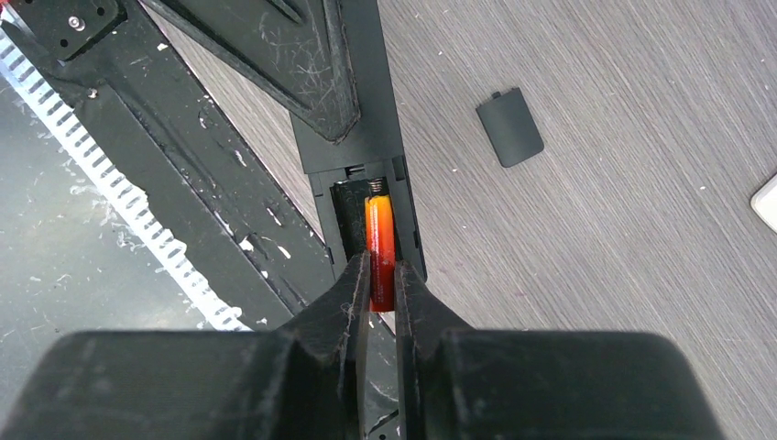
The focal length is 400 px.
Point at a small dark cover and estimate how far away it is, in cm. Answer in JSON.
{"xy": [506, 115], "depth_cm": 32.1}
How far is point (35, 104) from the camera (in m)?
0.329
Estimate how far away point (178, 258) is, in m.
0.348
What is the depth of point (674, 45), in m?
0.315
